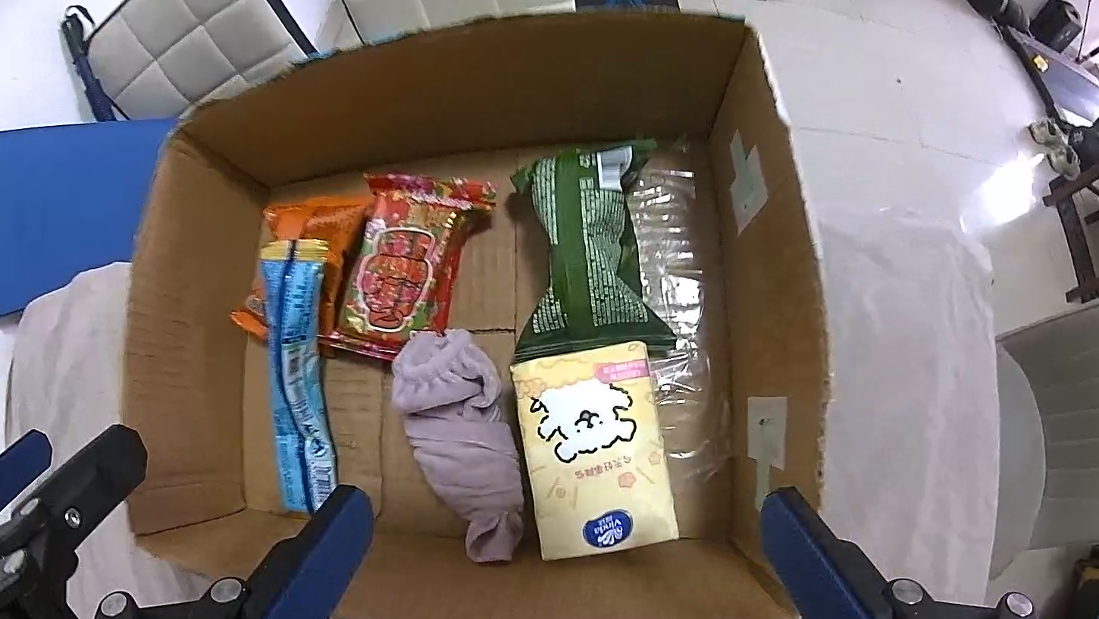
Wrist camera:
Compared with the spot now at the image centre, does the blue packet at (300,372) slip out of the picture earlier or later when the camera turns right?
Answer:
earlier
Would light from a torch held at the green packet at (592,251) have to travel right or left across the picture to reach the blue packet at (300,372)?
Answer:
left
